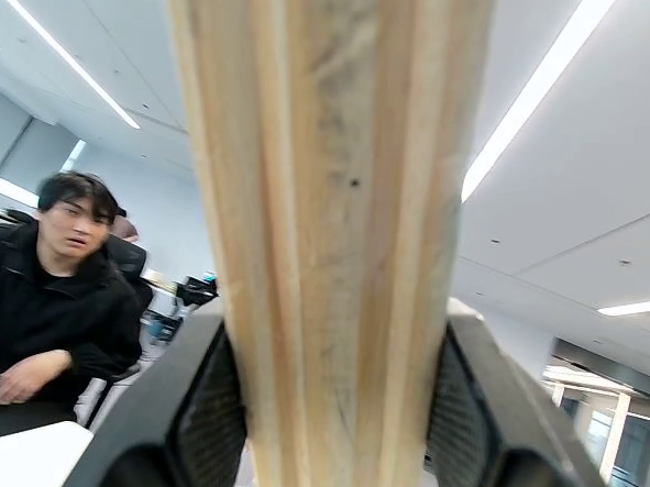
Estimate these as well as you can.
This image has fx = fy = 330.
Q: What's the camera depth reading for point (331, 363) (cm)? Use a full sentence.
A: Relative to the camera, point (331, 363) sits at a depth of 6.7 cm.
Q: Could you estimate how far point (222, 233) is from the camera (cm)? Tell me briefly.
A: The image puts point (222, 233) at a depth of 6.2 cm.
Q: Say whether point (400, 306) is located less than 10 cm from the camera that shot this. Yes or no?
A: yes
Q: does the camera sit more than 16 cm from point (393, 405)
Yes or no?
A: no
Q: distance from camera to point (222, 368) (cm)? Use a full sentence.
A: Seen from the camera, point (222, 368) lies at a depth of 6.8 cm.
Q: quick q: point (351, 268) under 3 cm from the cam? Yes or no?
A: no
